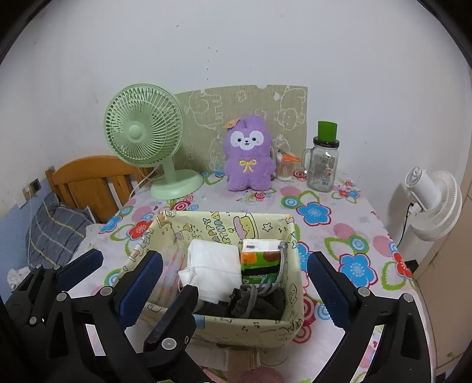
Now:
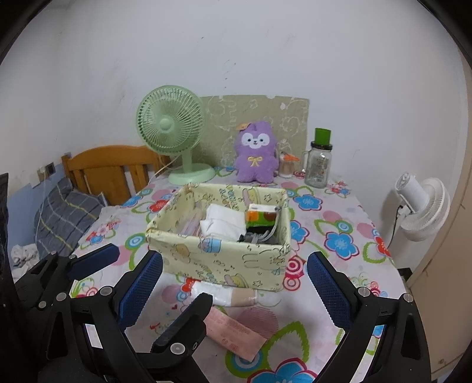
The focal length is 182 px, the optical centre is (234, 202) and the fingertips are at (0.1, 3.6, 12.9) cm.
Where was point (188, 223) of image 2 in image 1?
[166, 268]
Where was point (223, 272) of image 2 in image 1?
[215, 338]
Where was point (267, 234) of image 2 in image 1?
[270, 288]
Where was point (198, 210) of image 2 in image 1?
[180, 243]
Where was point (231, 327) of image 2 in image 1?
out of view
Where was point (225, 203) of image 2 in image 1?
[212, 235]
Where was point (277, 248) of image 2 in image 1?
[284, 327]
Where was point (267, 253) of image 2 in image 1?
[271, 333]
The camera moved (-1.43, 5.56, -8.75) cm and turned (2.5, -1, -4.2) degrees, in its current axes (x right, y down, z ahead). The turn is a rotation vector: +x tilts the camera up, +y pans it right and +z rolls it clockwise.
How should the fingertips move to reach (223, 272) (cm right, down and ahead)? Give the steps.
In image 1: (215, 338)
Lens distortion: too large to triangulate
Depth ≈ 23.7 cm
Right of the camera ≈ -1.5 cm
Down from the camera ≈ 9.7 cm
Offset = (right, down, depth) - fingertips = (-1.5, 9.7, 23.7) - (0.1, 3.6, 12.9) = (-1.6, 6.1, 10.8) cm
Is that point where the fingertips would close? no
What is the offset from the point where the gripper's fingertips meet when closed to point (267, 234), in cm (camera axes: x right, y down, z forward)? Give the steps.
In image 1: (270, 288)
Lens distortion: small
Corrected for the turn = (270, 288) rotated by (-2.5, 1, 4.2) degrees = (267, 301)
Parallax in y = 301 - 234 = 67 px
Pixels from centre = 301 - 202 = 99 px
Depth = (focal length · move down - pixels from centre · move ahead) / parallax = (182 · 5.56 - 99 · (-8.75)) / 67 = (1011.92 - (-866.25)) / 67 = 1878.17 / 67 = 28.0 cm
Right of the camera ≈ 5.2 cm
Down from the camera ≈ 5.2 cm
Offset = (right, down, depth) - fingertips = (5.2, 5.2, 28.0) - (0.1, 3.6, 12.9) = (5.1, 1.6, 15.1) cm
Is that point where the fingertips would close? no
